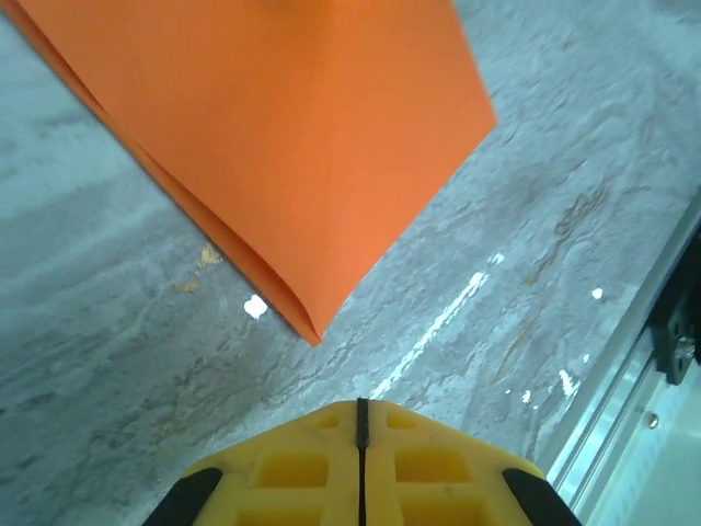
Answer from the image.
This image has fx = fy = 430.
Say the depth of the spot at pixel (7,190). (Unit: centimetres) Seen from the camera, the spot at pixel (7,190) lies at a depth of 6.8 cm.
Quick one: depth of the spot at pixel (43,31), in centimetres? The spot at pixel (43,31) appears at a camera distance of 6.7 cm.
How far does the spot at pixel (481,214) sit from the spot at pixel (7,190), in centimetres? As the crow flies, the spot at pixel (7,190) to the spot at pixel (481,214) is 12.2 cm.
